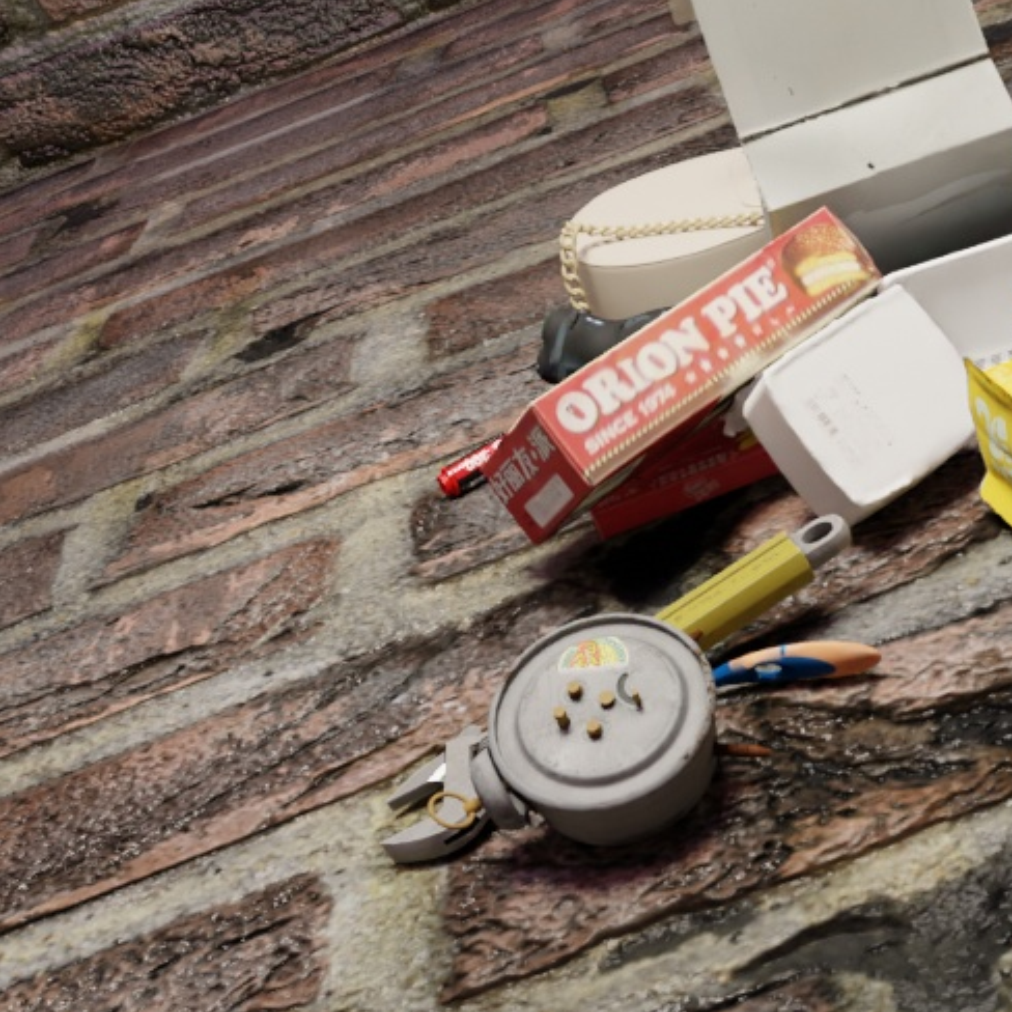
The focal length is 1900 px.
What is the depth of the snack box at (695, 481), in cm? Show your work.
Edge pixels: (591, 516), (765, 448)
Real span ≈ 11.4 cm
Span in pixels = √((765 - 591)² + (516 - 448)²) = 187 px
Distance from the camera = focal length × real span / span in pixels = 1900 × 11.4 / 187 = 115.8 cm
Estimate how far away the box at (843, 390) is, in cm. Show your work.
Edge pixels: (778, 470), (953, 344)
Real span ≈ 12.1 cm
Span in pixels = √((953 - 778)² + (470 - 344)²) = 216 px
Distance from the camera = focal length × real span / span in pixels = 1900 × 12.1 / 216 = 106.4 cm
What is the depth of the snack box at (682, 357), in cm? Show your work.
Edge pixels: (498, 502), (849, 230)
Real span ≈ 25.8 cm
Span in pixels = √((849 - 498)² + (502 - 230)²) = 444 px
Distance from the camera = focal length × real span / span in pixels = 1900 × 25.8 / 444 = 110.4 cm
